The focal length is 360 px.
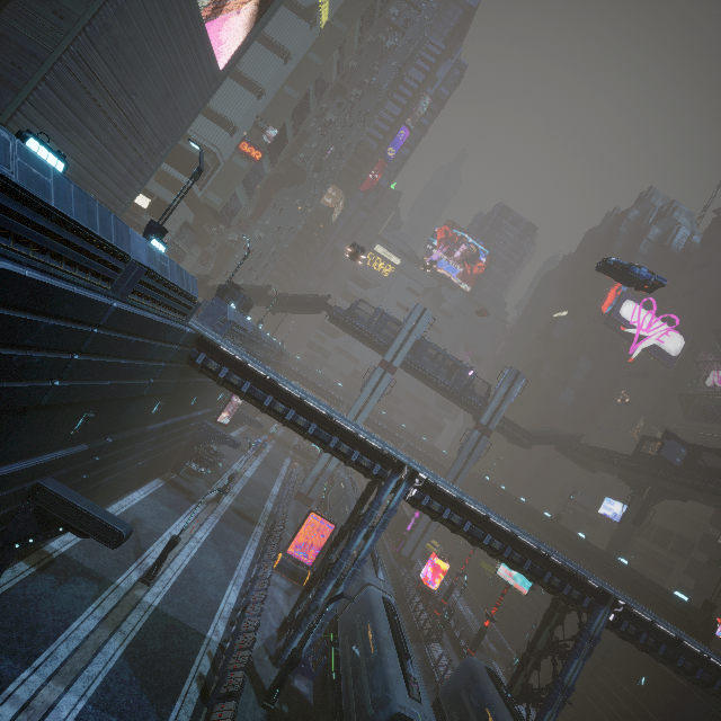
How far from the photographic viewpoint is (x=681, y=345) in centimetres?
6034

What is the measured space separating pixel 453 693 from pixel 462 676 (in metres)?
1.02

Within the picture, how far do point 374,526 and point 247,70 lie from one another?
2133 inches

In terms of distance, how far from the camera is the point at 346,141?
67.2 metres

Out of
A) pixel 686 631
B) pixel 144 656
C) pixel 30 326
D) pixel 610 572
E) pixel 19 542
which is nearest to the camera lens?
pixel 30 326

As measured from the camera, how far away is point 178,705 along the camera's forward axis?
1373cm

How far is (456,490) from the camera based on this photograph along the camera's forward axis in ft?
69.3

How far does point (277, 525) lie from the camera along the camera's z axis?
3138cm

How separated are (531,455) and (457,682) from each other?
67.3m

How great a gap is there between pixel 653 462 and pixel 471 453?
18057 millimetres

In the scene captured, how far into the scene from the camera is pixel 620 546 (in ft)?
127

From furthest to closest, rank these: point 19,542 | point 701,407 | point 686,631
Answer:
point 701,407 > point 686,631 > point 19,542

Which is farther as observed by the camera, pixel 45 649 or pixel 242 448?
pixel 242 448

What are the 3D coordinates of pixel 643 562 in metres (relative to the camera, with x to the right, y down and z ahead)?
(36.77, 26.24, 46.78)

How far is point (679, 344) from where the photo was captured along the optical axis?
198 ft

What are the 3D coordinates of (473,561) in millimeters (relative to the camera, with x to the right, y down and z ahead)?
(16390, 29111, 52188)

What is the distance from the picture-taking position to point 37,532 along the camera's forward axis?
12758 mm

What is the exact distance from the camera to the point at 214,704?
14273 millimetres

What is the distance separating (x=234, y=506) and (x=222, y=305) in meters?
18.1

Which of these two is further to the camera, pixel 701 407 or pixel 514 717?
pixel 701 407

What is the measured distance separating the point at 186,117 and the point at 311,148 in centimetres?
4397

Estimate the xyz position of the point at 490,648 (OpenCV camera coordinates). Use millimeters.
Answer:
(12813, 28345, 35500)

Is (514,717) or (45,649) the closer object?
(45,649)
